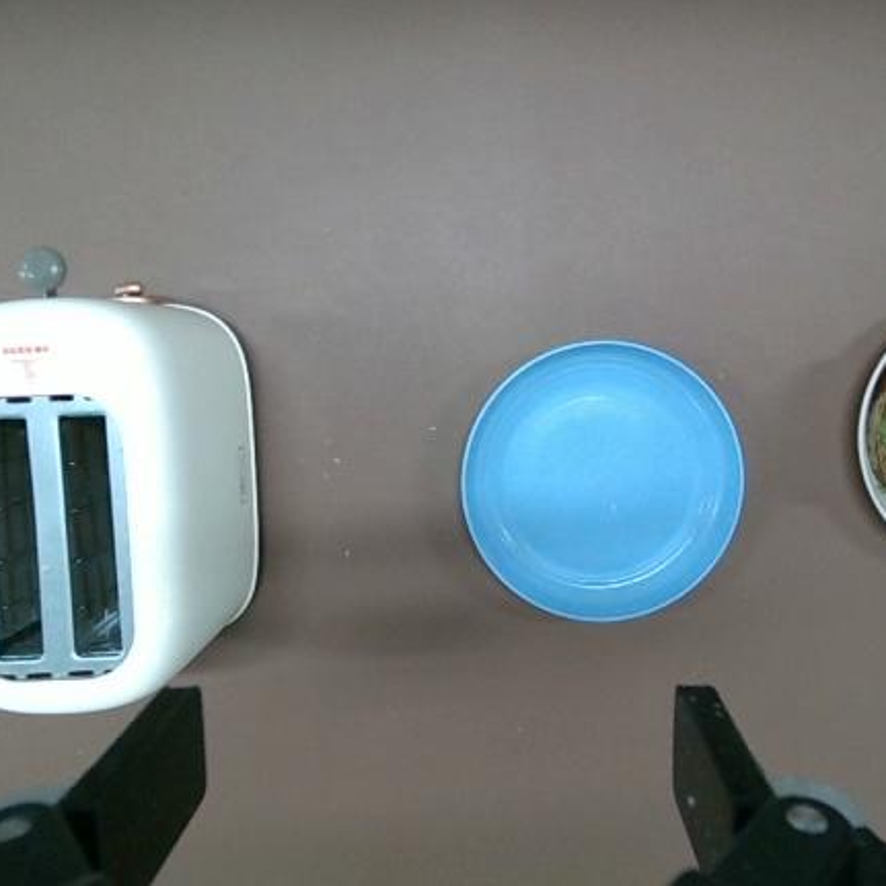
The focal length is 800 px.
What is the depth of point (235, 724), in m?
0.589
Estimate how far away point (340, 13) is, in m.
0.560
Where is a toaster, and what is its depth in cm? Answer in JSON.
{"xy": [89, 455], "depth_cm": 44.0}
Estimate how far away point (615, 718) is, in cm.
59.3
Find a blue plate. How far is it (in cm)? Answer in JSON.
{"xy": [601, 463], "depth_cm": 57.7}
